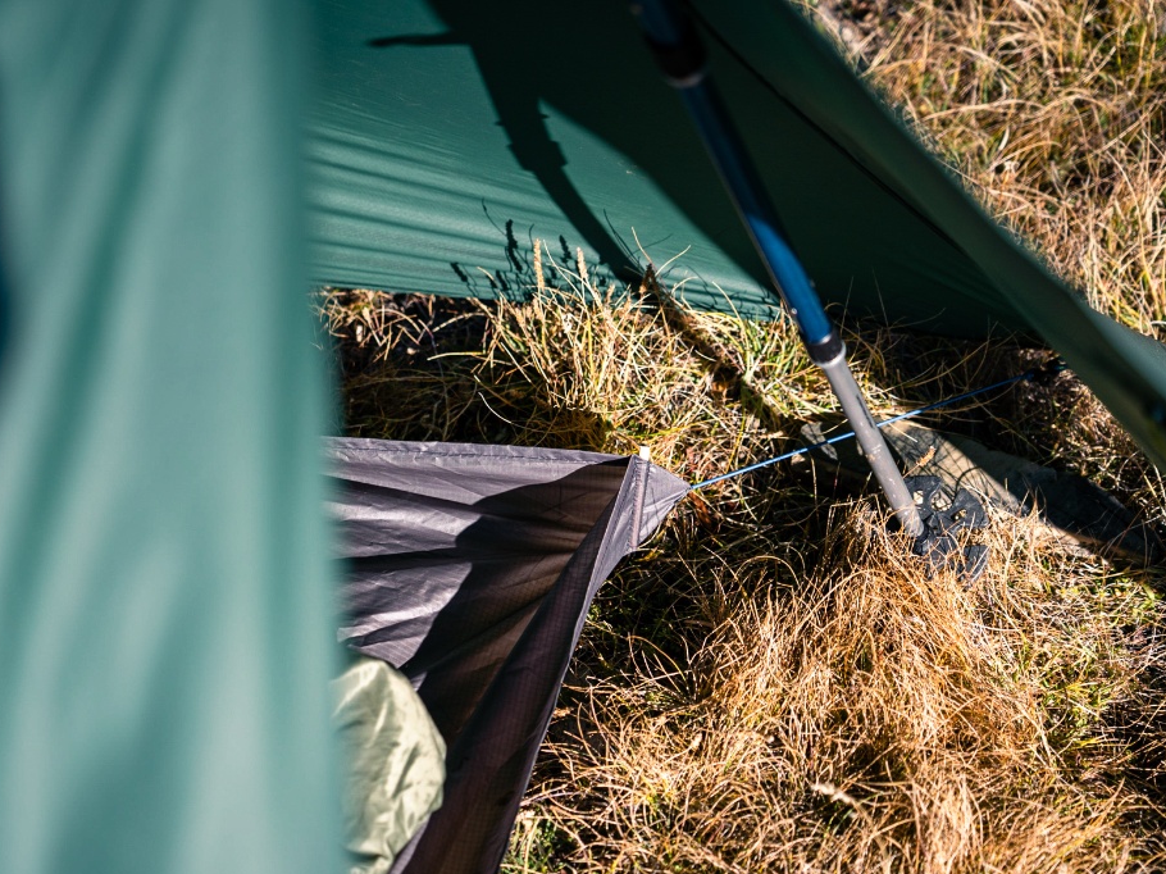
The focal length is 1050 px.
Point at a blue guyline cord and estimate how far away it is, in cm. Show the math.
Pixel: (882, 423)
Edges: (691, 487), (1044, 368)
Size in pixels = √((1044 − 691)² + (487 − 368)²) = 373 px
True size ≈ 29.0 cm
Depth = focal length × true size / size in pixels = 1050 × 29.0 / 373 = 81.6 cm
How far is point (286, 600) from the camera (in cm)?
38.6
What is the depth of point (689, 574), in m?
0.851
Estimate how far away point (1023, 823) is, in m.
0.687
